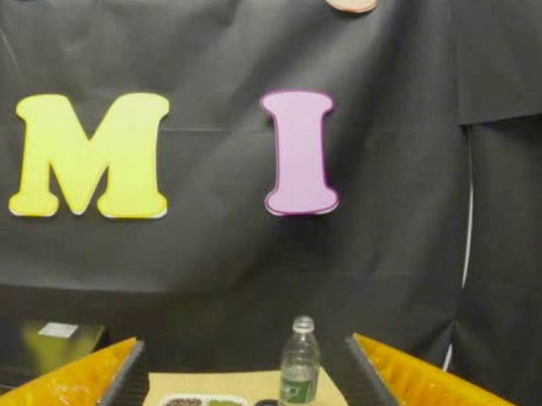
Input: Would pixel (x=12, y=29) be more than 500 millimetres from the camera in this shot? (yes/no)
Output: yes
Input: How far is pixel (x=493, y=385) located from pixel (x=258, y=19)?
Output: As the crow flies, pixel (x=493, y=385) to pixel (x=258, y=19) is 1154 millimetres.
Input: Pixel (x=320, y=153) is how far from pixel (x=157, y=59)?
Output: The actual distance between pixel (x=157, y=59) and pixel (x=320, y=153) is close to 448 millimetres.
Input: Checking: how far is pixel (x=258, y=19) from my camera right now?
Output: Looking through the camera, pixel (x=258, y=19) is about 868 millimetres away.
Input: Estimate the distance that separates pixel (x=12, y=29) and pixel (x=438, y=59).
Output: Straight-line distance, pixel (x=12, y=29) to pixel (x=438, y=59): 1117 millimetres.
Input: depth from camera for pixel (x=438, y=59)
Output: The camera sees pixel (x=438, y=59) at a depth of 944 millimetres.
